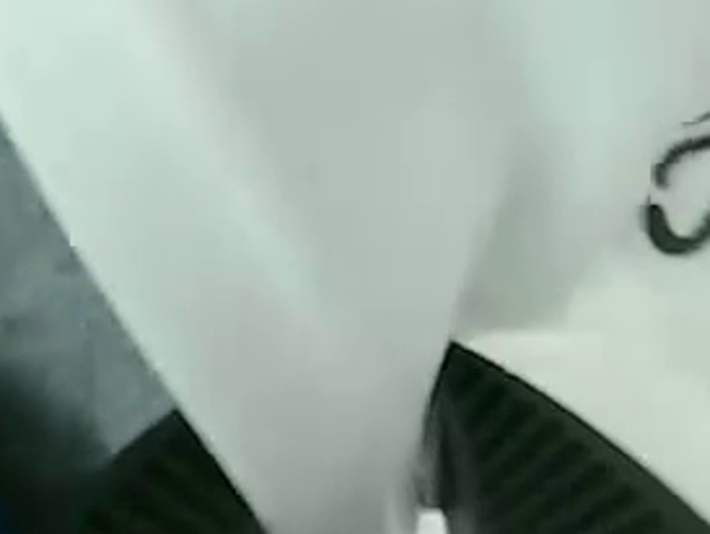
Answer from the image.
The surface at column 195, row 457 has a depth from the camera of 11 centimeters.
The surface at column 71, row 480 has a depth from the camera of 17 centimeters.
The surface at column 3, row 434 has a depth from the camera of 16 centimeters.
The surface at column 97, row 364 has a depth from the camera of 16 centimeters.
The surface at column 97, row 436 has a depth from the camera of 16 centimeters.
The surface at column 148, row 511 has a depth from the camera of 10 centimeters.
